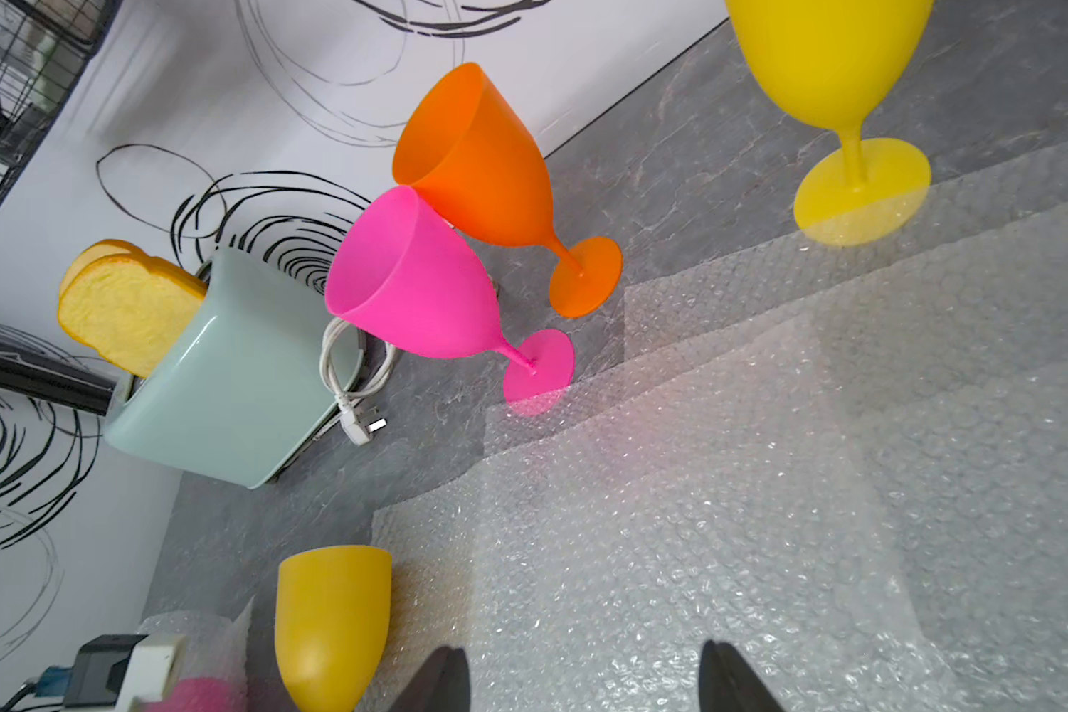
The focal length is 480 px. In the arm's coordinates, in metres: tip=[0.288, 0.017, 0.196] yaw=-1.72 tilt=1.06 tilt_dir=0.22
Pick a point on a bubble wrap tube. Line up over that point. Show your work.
Bubble wrap tube: pixel (683, 523)
Spot straight below the gripper: (789, 669)
Gap right in the picture: about -0.047 m
Gap up in the picture: about 0.071 m
Picture right, in the arm's axes = (cos(yaw), sin(yaw)) = (cos(-1.72), sin(-1.72)) = (-0.149, -0.989)
Picture up, in the arm's axes = (-sin(yaw), cos(yaw)) = (0.989, -0.149)
Move = gap right * picture right + gap up * picture up = -0.047 * (-0.149, -0.989) + 0.071 * (0.989, -0.149) = (0.077, 0.036) m
Target = tip + move = (0.288, 0.017) + (0.077, 0.036) = (0.365, 0.053) m
Distance to move = sqrt(0.077^2 + 0.036^2) = 0.085 m
Lined up before the move (within 0.02 m)? 0.085 >= 0.02, so no
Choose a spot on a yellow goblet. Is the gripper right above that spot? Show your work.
Yellow goblet: pixel (332, 614)
Spot straight below the gripper: (789, 669)
Gap right in the picture: about -0.288 m
Gap up in the picture: about 0.027 m
Picture right, in the arm's axes = (cos(yaw), sin(yaw)) = (cos(-1.72), sin(-1.72)) = (-0.149, -0.989)
Picture up, in the arm's axes = (-sin(yaw), cos(yaw)) = (0.989, -0.149)
Move = gap right * picture right + gap up * picture up = -0.288 * (-0.149, -0.989) + 0.027 * (0.989, -0.149) = (0.070, 0.281) m
Target = tip + move = (0.288, 0.017) + (0.070, 0.281) = (0.358, 0.298) m
Distance to move = sqrt(0.070^2 + 0.281^2) = 0.290 m
Lined up (within 0.02 m)? 0.290 >= 0.02, so no
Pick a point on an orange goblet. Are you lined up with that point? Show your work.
Orange goblet: pixel (469, 158)
Spot straight below the gripper: (789, 669)
Gap right in the picture: about -0.097 m
Gap up in the picture: about 0.237 m
Picture right, in the arm's axes = (cos(yaw), sin(yaw)) = (cos(-1.72), sin(-1.72)) = (-0.149, -0.989)
Picture up, in the arm's axes = (-sin(yaw), cos(yaw)) = (0.989, -0.149)
Move = gap right * picture right + gap up * picture up = -0.097 * (-0.149, -0.989) + 0.237 * (0.989, -0.149) = (0.249, 0.061) m
Target = tip + move = (0.288, 0.017) + (0.249, 0.061) = (0.537, 0.078) m
Distance to move = sqrt(0.249^2 + 0.061^2) = 0.256 m
Lined up (within 0.02 m)? 0.256 >= 0.02, so no
